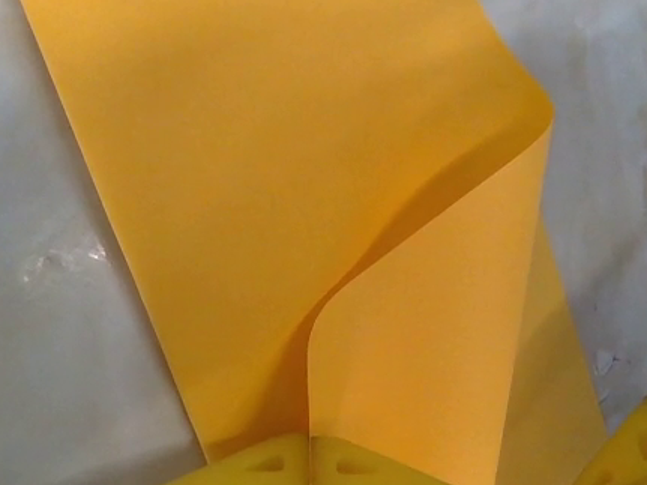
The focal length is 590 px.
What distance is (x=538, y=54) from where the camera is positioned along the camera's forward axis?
15.0 centimetres

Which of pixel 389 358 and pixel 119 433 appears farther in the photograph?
pixel 389 358

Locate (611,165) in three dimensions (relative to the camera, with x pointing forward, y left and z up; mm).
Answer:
(166, -80, 21)

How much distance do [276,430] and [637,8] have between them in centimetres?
16.8

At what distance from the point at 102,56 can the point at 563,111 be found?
0.383 ft

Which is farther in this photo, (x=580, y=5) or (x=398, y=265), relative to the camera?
(x=580, y=5)

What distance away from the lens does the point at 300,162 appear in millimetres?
103

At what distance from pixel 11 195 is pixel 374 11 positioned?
0.247 ft

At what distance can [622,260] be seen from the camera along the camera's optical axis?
6.49 inches

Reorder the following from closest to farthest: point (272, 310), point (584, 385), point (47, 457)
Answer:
1. point (47, 457)
2. point (272, 310)
3. point (584, 385)

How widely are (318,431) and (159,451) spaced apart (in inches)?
1.04

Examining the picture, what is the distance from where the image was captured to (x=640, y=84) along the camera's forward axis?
0.589 feet

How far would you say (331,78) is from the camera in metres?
0.108

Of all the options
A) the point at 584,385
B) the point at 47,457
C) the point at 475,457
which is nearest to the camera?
the point at 47,457

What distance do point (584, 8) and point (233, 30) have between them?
0.114 metres

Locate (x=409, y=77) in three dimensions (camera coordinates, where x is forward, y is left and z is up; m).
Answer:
(0.119, -0.017, 0.033)

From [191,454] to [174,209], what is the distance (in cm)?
3.7

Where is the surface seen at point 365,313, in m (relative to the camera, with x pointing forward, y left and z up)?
(0.106, -0.007, -0.013)

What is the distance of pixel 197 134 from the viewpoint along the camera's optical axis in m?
0.092

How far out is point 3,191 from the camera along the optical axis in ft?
0.252

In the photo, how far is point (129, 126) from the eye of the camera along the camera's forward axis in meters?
0.086

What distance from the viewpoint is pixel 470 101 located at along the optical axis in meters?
0.129

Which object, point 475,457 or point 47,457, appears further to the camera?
point 475,457
